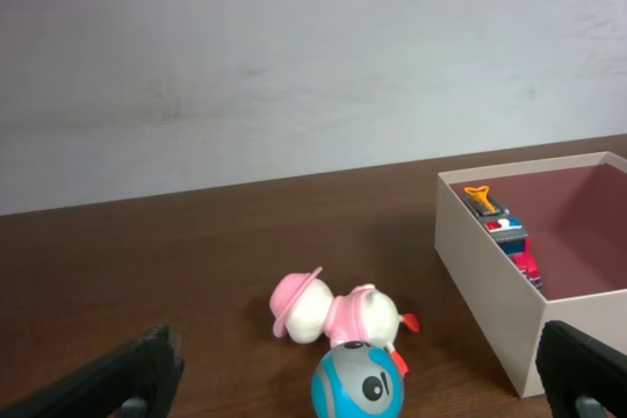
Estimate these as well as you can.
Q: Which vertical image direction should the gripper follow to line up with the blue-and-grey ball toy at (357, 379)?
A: down
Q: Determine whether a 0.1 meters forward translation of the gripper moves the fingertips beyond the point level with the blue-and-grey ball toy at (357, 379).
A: yes
